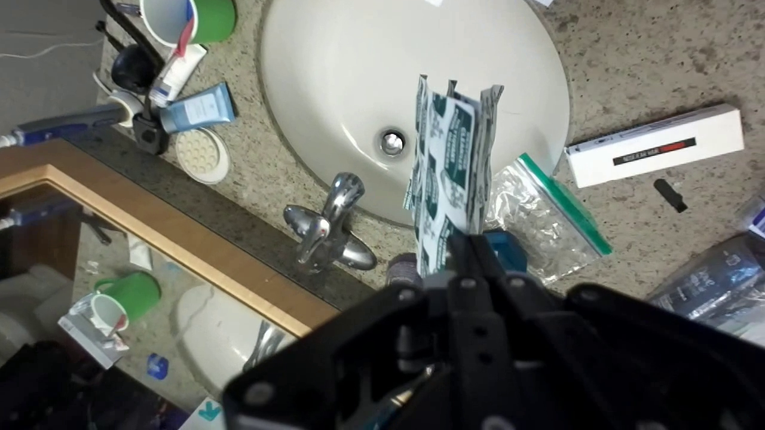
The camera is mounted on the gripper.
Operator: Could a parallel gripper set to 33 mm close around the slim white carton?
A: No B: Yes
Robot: A
